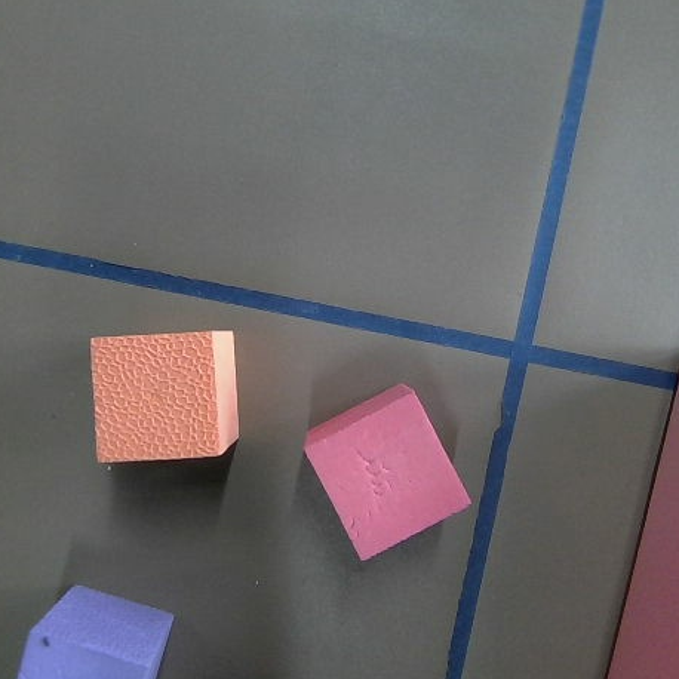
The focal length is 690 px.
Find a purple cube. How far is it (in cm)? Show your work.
Pixel: (95, 650)
Endpoints: (29, 640), (154, 677)
Span in the image = sqrt((154 - 29)^2 + (677 - 640)^2) = 130 px
Real span: about 6.3 cm
Depth = focal length * real span / span in the image = 690 * 6.3 / 130 = 33.4 cm
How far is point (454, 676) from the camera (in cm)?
38.8
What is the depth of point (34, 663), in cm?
33.2
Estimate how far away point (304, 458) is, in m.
0.39
